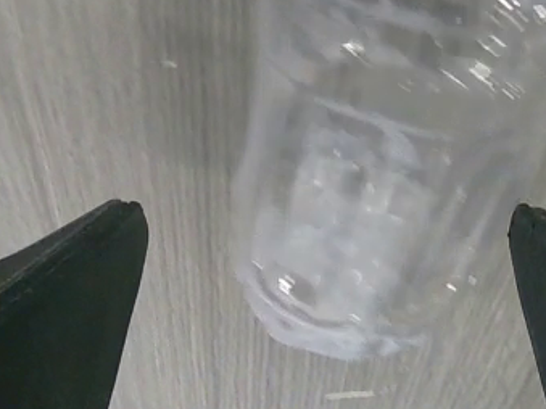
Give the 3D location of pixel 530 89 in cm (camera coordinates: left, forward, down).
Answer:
(-6.5, 15.2, -2.9)

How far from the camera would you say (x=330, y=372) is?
0.892ft

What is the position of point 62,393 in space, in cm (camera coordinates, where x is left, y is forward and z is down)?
(3.4, 11.2, 3.1)

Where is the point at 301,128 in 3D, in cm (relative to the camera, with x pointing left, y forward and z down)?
(-0.8, 17.6, -2.1)

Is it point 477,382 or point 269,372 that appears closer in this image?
point 477,382

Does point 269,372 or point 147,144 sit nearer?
point 147,144

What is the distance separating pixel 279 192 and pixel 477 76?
0.239ft

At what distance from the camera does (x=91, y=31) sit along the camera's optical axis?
0.600 ft

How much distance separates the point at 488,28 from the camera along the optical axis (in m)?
0.141

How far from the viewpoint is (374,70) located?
15.4 cm

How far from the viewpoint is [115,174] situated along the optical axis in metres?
0.224

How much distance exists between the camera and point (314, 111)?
0.558 feet

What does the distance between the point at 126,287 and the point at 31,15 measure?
92 mm

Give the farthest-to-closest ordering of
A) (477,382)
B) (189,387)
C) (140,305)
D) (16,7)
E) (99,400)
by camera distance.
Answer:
1. (189,387)
2. (140,305)
3. (477,382)
4. (16,7)
5. (99,400)

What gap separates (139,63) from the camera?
0.186 meters

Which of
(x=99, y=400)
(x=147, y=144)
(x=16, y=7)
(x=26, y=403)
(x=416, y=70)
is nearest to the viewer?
(x=26, y=403)

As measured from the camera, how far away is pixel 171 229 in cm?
23.6

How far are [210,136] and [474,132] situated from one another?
8.1cm

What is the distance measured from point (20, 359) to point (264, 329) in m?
0.171

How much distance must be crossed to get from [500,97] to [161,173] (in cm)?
11.5

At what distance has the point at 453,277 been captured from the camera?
0.205m

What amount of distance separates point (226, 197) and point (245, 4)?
0.074m

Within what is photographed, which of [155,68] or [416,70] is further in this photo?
[155,68]
